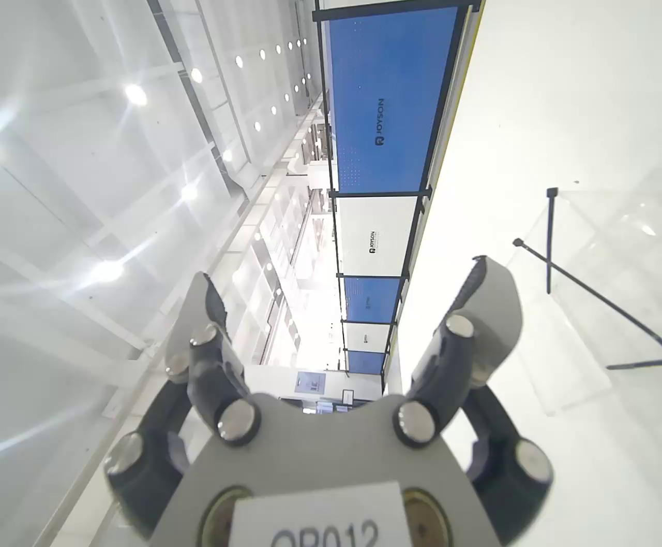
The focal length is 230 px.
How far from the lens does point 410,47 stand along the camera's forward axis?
4.027 ft

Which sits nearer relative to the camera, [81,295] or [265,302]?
[81,295]

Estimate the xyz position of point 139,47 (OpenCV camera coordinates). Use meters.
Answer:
(-2.174, -2.193, 2.402)

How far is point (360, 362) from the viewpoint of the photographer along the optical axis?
13.620 feet

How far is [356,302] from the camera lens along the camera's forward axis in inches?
119.23

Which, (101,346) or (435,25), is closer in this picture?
(435,25)

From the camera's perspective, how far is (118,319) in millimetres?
2340

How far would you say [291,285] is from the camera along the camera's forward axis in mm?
4841

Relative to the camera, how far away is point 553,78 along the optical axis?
0.634 ft

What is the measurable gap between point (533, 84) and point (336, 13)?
1.41 m

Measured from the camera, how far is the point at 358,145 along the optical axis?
1589mm

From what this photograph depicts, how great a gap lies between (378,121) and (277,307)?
13.798ft

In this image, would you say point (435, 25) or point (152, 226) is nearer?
point (435, 25)

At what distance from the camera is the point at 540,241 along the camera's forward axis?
203 millimetres

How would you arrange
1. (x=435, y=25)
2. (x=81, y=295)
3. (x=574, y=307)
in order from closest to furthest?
(x=574, y=307), (x=435, y=25), (x=81, y=295)

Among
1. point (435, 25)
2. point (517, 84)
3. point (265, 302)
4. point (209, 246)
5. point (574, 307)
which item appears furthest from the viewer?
point (265, 302)

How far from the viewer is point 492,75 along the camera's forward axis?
0.28 meters

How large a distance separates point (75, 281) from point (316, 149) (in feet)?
13.95

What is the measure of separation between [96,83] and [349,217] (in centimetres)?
260.6

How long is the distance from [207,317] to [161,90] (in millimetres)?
3837

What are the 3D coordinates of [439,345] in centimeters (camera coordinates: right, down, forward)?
(3.0, 2.8, 7.4)

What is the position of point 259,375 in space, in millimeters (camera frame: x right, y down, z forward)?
(-1495, 2009, 3904)

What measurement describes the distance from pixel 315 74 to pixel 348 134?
5.79 m
